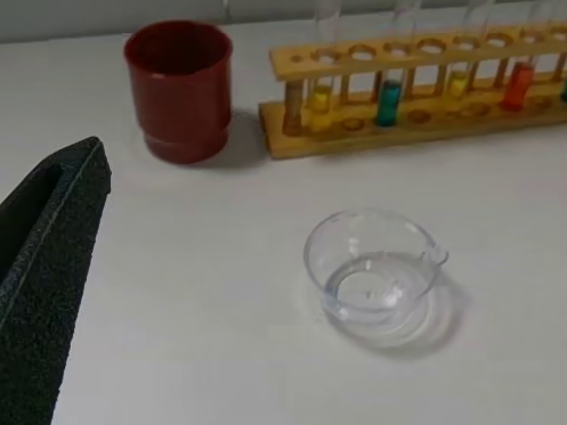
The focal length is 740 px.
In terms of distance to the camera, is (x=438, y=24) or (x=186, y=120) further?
(x=438, y=24)

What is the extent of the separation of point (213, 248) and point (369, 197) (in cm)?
12.5

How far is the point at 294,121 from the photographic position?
0.593 meters

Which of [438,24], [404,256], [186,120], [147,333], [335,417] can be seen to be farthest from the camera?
[438,24]

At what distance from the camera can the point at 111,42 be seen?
0.704 meters

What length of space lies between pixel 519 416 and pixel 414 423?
63 mm

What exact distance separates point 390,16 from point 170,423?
0.488m

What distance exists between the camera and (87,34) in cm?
74.5

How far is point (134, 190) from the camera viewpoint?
0.564m

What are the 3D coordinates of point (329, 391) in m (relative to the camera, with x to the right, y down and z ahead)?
(0.029, 0.107, 0.447)

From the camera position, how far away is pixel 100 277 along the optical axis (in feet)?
1.671

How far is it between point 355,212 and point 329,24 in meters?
0.275

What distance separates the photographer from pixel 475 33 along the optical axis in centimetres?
56.4

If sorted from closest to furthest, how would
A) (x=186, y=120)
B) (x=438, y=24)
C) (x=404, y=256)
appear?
(x=404, y=256), (x=186, y=120), (x=438, y=24)

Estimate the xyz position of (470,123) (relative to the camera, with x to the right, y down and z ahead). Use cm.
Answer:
(15.9, -7.5, 61.0)

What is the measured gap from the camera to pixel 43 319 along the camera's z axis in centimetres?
9.8

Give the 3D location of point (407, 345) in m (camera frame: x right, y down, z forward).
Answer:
(0.080, 0.085, 0.468)

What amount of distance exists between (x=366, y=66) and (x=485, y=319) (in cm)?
20.2

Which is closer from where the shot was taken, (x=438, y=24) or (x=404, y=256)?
(x=404, y=256)

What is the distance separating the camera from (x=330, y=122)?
60.3cm

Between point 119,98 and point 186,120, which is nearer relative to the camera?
point 186,120

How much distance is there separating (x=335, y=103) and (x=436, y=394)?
0.894 feet

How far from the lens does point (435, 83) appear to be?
0.618 metres
